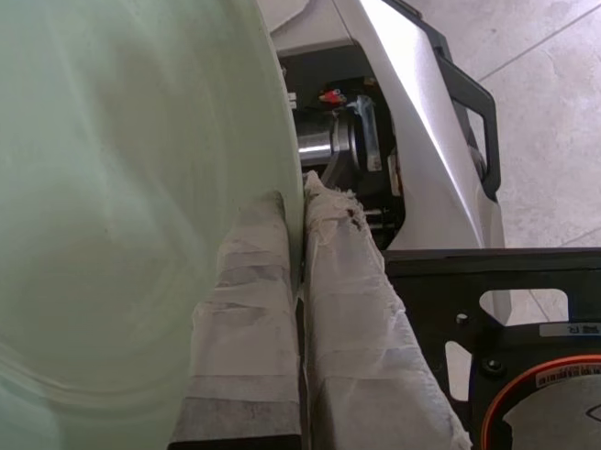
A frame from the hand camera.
distance camera the spot at 532,238
1135 mm
how far away is the spot at 463,40 from the camera in this shot
1044 mm
Quick one: depth of the spot at 525,192?
1113 mm
